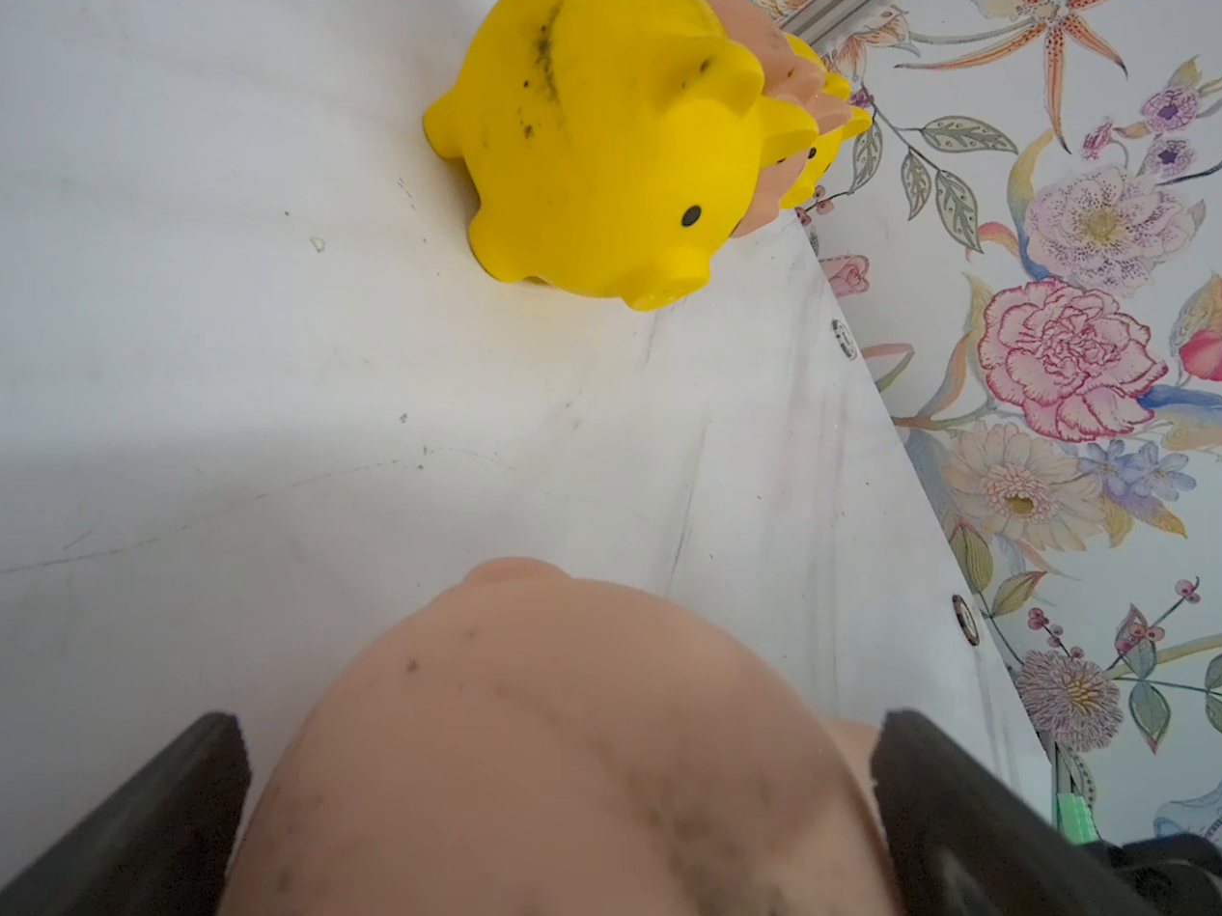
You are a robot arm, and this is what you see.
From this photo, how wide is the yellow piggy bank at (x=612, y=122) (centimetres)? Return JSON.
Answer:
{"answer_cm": 10.4}
